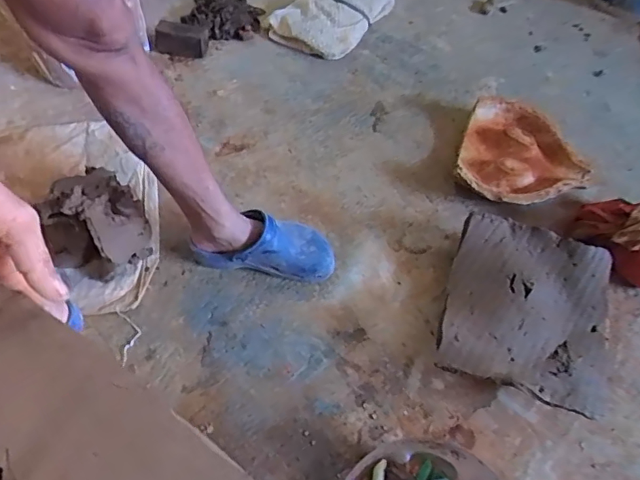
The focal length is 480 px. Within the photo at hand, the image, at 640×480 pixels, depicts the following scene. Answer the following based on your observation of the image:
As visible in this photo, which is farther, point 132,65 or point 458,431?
point 458,431

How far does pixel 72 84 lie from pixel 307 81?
0.522 m

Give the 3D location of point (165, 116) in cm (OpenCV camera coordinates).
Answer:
(-20.5, -16.5, 64.3)

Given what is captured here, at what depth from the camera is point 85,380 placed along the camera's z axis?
332 mm

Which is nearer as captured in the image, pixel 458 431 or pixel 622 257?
pixel 458 431

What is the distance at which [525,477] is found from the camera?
2.346ft

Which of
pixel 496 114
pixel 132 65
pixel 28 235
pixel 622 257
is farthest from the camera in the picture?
pixel 496 114

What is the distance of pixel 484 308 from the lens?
2.552 feet

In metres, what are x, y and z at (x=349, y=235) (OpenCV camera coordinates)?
(0.056, -0.008, 0.920)

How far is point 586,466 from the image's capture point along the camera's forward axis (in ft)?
2.339

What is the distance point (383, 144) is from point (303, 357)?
1.683 feet

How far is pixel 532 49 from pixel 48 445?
128.0 centimetres

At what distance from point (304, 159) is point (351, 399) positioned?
1.624 feet

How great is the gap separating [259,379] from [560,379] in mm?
456

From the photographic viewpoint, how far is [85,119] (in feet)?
3.406

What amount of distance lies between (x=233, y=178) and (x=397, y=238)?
0.347 m

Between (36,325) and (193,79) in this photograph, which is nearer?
(36,325)

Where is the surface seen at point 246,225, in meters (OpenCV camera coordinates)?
(-0.124, -0.024, 0.812)

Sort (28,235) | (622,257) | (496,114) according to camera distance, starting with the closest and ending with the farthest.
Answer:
(28,235) < (622,257) < (496,114)

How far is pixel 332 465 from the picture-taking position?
71.5 cm

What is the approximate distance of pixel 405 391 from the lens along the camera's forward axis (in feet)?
2.552

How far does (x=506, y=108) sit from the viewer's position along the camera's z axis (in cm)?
102.3

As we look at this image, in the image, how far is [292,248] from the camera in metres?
0.839
